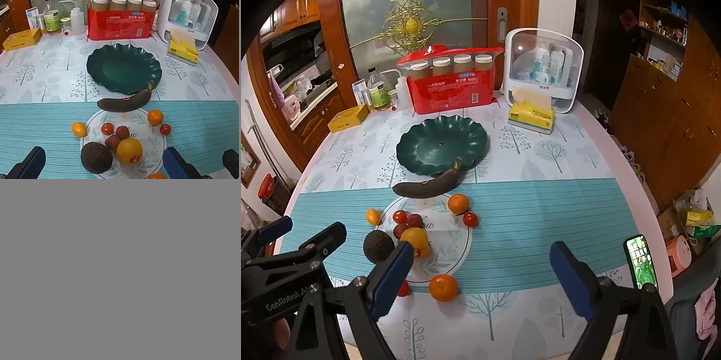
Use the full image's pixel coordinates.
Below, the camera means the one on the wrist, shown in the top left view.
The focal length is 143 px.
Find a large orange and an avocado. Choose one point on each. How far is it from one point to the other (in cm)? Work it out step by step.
Large orange: pixel (129, 151), depth ~ 26.0 cm
Avocado: pixel (96, 157), depth ~ 24.2 cm
Gap across the image ~ 6.2 cm
Depth gap = 26.0 - 24.2 = 1.8 cm
Straight-line distance = sqrt(gap across the image**2 + depth gap**2) = sqrt(6.2**2 + 1.8**2) = 6.5 cm
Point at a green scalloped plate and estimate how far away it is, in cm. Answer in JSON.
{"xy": [124, 69], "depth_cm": 44.5}
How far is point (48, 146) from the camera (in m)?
0.31
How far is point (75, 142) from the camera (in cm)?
31.7
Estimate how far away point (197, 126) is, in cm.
33.6
